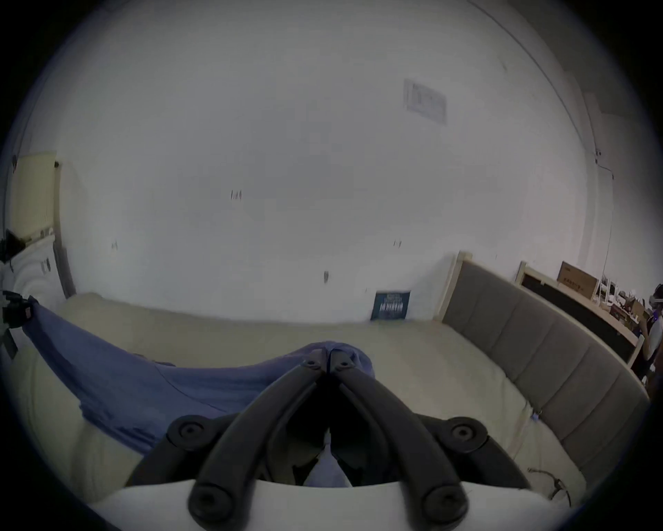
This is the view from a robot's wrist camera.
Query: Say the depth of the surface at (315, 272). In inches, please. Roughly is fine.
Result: 28 inches
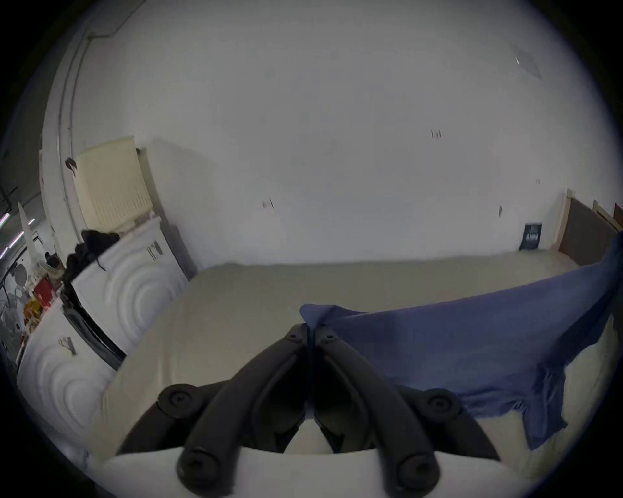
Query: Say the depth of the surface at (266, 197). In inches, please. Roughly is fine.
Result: 27 inches
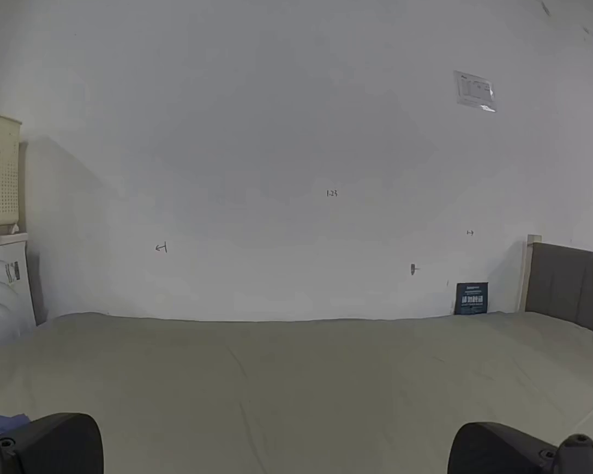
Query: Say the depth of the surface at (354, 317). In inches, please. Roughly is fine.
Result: 46 inches
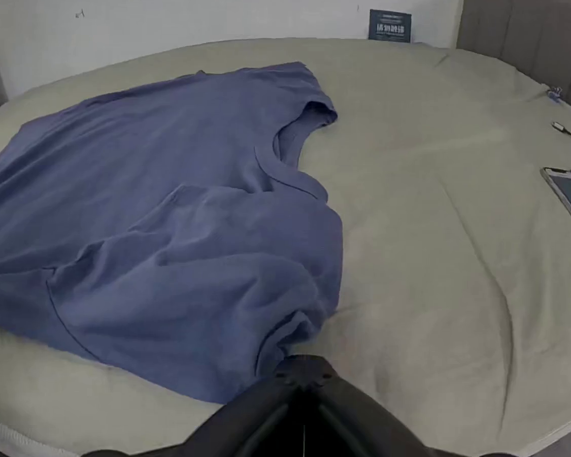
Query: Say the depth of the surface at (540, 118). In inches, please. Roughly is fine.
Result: 14 inches
